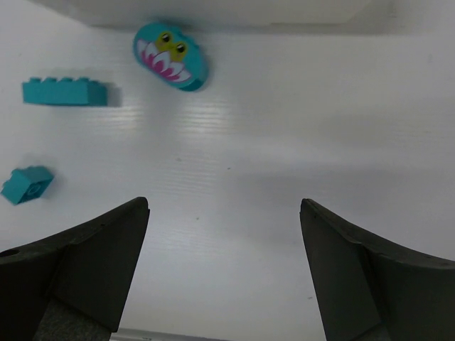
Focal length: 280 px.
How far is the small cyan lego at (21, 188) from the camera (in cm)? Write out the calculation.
Actual size ≈ 4.2 cm
Edge pixels: (12, 202), (39, 166)
Size in the image = sqrt((39 - 12)^2 + (202 - 166)^2) = 45 px
Depth = focal length * actual size / size in the image = 280 * 4.2 / 45 = 26.1 cm
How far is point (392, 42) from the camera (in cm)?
24.1
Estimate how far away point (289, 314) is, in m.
0.290
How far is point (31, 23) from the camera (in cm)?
27.0
